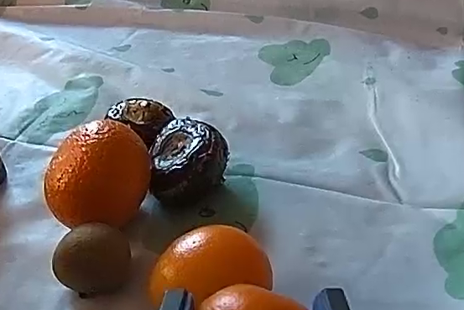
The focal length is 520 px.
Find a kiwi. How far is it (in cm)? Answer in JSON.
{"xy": [91, 260], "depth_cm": 16.9}
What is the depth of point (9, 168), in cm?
24.6
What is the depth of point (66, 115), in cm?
28.1
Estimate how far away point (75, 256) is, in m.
0.169
